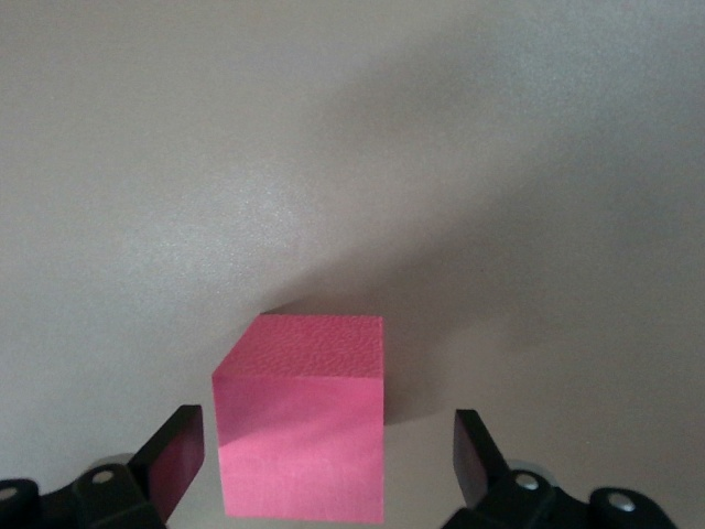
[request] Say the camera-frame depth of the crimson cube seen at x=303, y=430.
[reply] 15.0 cm
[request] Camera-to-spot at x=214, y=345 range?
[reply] 20.8 cm
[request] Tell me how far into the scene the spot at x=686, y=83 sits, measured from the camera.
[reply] 17.5 cm
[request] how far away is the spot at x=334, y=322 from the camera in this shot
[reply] 19.4 cm
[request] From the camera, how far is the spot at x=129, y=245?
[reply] 19.8 cm
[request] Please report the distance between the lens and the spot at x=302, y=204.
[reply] 19.1 cm
